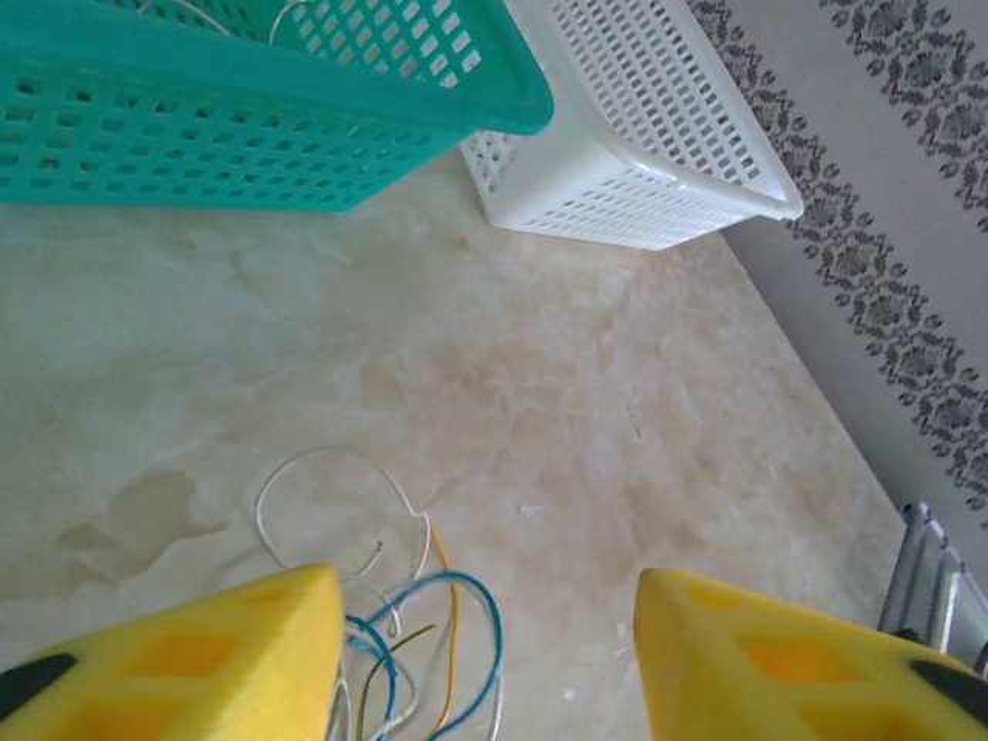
Which way should the wrist camera pan, left or right, to push the teal basket seen at [139, 101] out of the image soonest? right
Could the gripper sweep through the whole left half of the photo and hit the part of the white basket seen at [653, 158]? no
